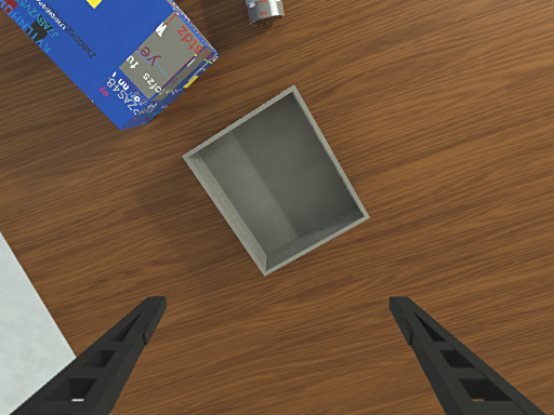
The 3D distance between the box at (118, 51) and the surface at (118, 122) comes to 0.06 m.
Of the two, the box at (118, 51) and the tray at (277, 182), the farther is the tray.
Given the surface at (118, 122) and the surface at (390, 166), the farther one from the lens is the surface at (390, 166).
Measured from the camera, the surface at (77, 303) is 0.46 m away.
